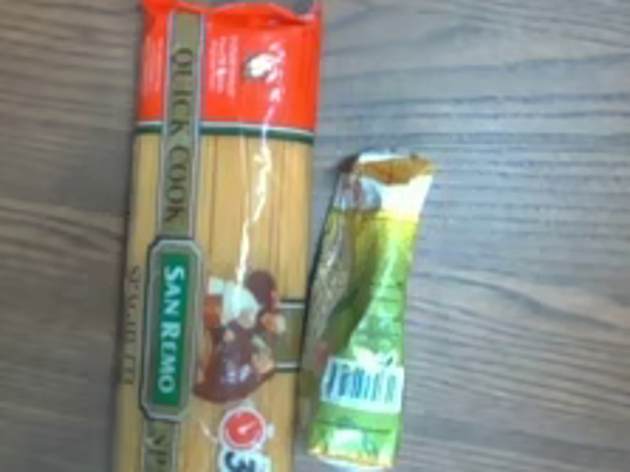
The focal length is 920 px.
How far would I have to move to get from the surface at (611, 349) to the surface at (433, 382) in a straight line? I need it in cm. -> 8.8 centimetres.
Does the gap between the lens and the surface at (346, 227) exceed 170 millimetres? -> Yes.
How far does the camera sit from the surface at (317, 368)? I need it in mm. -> 401 millimetres.
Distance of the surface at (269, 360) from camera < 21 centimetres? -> No.
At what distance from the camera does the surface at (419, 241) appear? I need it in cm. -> 44.7 centimetres.
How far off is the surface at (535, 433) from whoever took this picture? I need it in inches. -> 17.7 inches.
